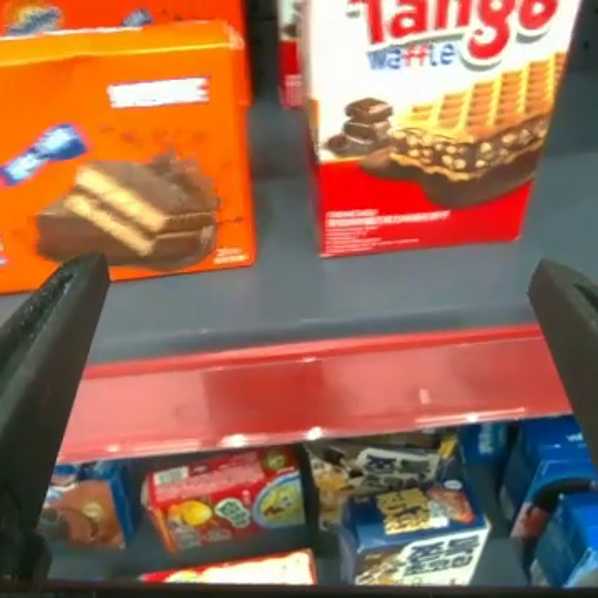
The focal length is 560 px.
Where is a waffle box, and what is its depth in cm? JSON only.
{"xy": [432, 72], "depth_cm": 20.8}
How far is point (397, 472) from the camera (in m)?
0.475
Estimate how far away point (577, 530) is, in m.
0.438
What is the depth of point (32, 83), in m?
0.196
